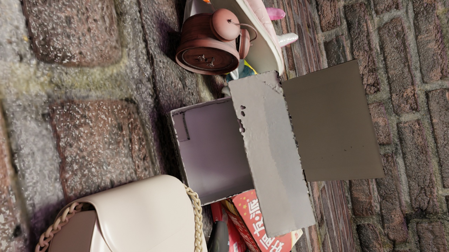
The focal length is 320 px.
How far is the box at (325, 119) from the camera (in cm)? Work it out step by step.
Edge pixels: (180, 168), (386, 114)
Actual size ≈ 32.8 cm
Size in the image = sqrt((386 - 180)^2 + (168 - 114)^2) = 213 px
Depth = focal length * actual size / size in the image = 320 * 32.8 / 213 = 49.3 cm
